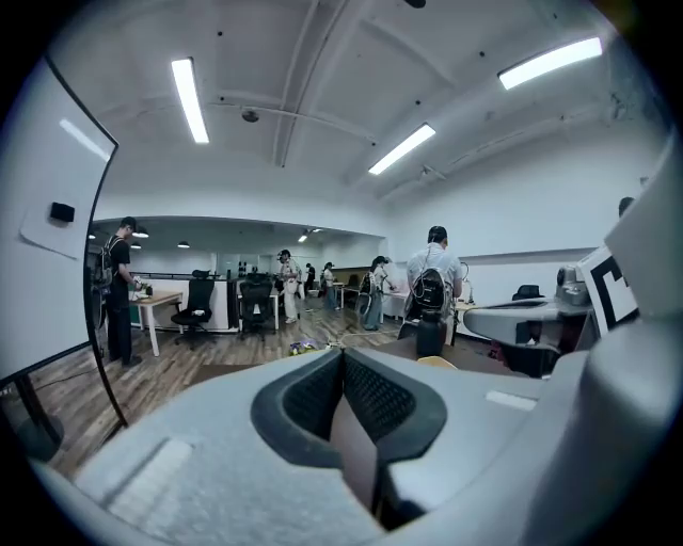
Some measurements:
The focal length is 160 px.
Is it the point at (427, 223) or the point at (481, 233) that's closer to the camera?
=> the point at (481, 233)
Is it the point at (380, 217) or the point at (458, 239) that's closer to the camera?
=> the point at (458, 239)
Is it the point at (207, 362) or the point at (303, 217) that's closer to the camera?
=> the point at (207, 362)
